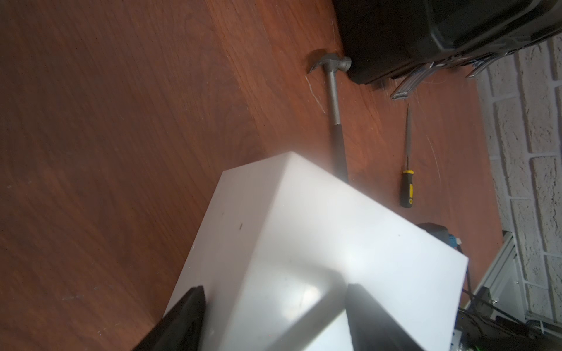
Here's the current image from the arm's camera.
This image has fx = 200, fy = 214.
Prompt: Where would you grab the yellow-handled screwdriver @ (407, 182), its right or left side, to pull it out toward the nearest side edge of the image?
Response: right

Prompt: After mirroring the image left-to-right, which would appear higher, the yellow-handled screwdriver @ (407, 182) or the hammer @ (334, 100)?
Response: the hammer

Prompt: Viewing the camera frame through a mirror by mistake, on which side of the gripper would the yellow-handled screwdriver @ (407, 182) seem to be, left or right?
Response: left

Prompt: In top-left-origin pixel coordinates, is the y of the hammer @ (334, 100) minus the y of the yellow-handled screwdriver @ (407, 182) negative or positive?
Response: negative

